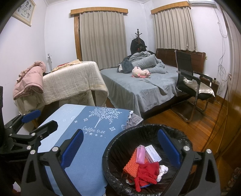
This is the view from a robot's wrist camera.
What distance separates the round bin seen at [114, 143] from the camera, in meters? 0.351
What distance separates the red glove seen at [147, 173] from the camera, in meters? 0.283
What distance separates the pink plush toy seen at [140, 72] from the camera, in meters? 1.291
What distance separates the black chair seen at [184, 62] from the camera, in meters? 1.042
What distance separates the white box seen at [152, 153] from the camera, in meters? 0.374
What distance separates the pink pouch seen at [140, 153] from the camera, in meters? 0.350
